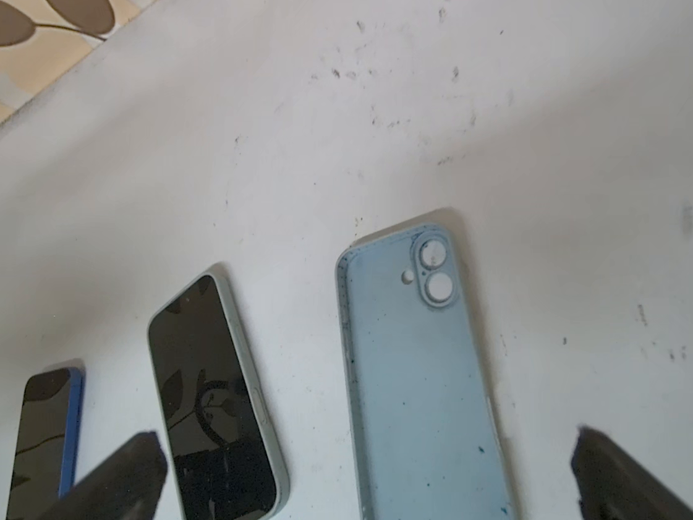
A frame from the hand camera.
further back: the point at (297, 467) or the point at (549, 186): point at (297, 467)
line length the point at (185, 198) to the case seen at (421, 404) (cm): 25
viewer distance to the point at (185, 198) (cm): 35
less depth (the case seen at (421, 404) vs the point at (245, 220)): case seen at (421, 404)
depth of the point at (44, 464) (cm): 35
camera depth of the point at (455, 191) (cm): 24
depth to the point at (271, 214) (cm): 30
